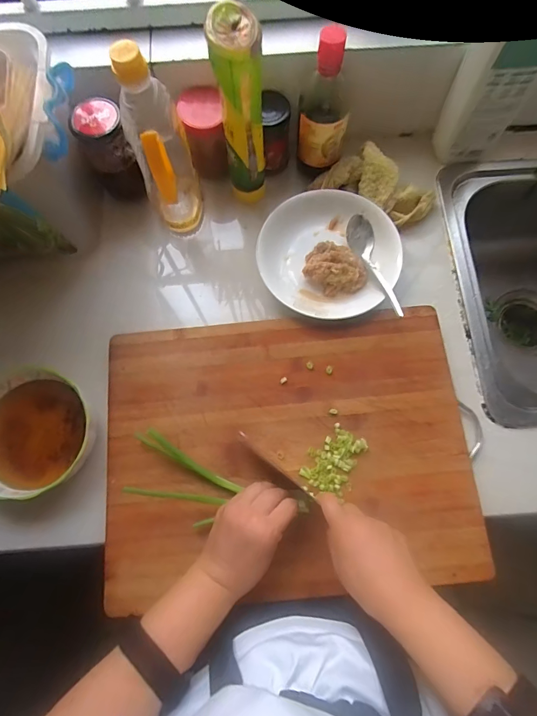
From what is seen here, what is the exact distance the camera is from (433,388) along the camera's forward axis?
452 millimetres

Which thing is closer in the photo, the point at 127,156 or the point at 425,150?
the point at 127,156

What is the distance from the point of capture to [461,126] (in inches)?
20.41

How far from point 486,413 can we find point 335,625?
321 mm

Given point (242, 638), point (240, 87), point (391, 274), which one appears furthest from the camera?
point (391, 274)

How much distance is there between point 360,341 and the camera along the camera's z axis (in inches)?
18.74

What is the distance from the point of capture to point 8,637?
0.510m

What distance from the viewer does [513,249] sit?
691 millimetres

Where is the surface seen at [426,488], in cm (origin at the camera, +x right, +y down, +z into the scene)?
(19.5, 16.2, 42.1)

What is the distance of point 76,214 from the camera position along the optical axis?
20.64 inches

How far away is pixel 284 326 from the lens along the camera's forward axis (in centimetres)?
48.2

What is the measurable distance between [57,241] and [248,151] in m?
0.284

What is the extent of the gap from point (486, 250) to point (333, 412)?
0.537 m

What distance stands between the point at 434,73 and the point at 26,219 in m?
0.599

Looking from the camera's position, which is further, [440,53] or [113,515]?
[440,53]

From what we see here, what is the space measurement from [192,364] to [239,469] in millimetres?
152

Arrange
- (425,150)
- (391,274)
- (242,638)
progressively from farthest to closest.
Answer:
1. (425,150)
2. (391,274)
3. (242,638)

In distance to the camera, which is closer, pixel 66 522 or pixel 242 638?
pixel 242 638

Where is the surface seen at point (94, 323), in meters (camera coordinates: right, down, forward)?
(-0.304, -0.058, 0.619)

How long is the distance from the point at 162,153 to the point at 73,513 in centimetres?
53.8

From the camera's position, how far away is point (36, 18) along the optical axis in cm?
47.4

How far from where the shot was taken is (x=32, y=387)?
1.537 feet

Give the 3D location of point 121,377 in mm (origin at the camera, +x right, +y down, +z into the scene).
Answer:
(-196, 28, 468)
